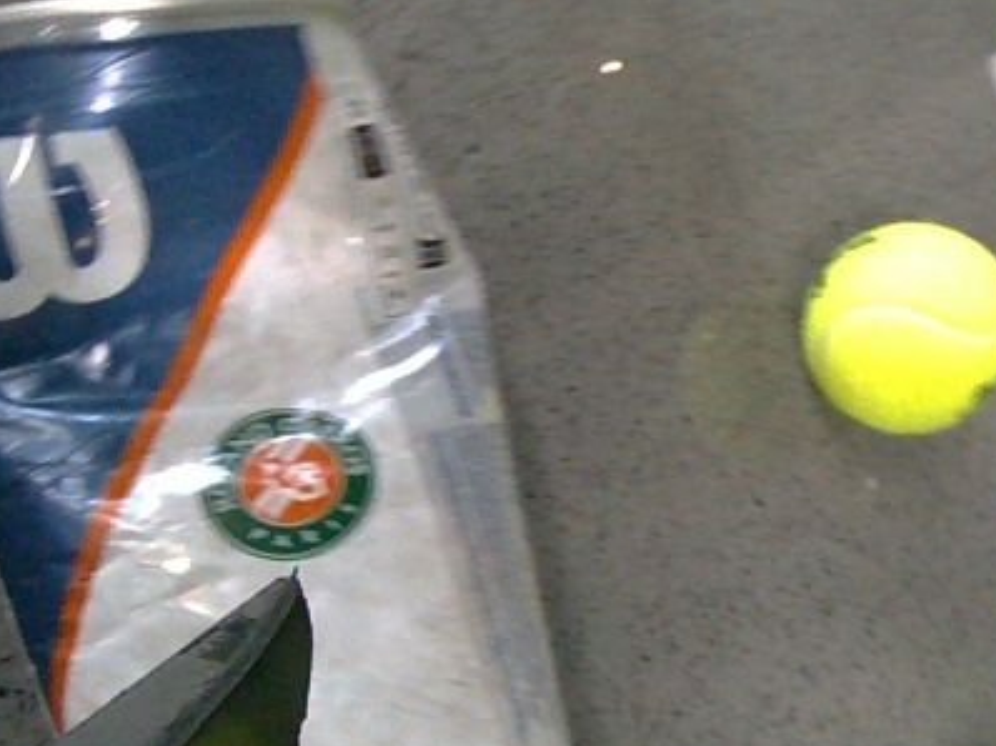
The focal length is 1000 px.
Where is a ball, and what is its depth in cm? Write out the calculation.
Pixel: (912, 314)
Opposite edges: (835, 405), (984, 246)
Apparent size = sqrt((984 - 835)^2 + (405 - 246)^2) = 218 px
Real size ≈ 6.8 cm
Distance = focal length * real size / apparent size = 1000 * 6.8 / 218 = 31.2 cm
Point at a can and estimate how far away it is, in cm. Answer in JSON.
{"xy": [211, 379], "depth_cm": 17.4}
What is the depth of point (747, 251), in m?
0.345
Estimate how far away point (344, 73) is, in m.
0.189
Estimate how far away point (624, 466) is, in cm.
29.5
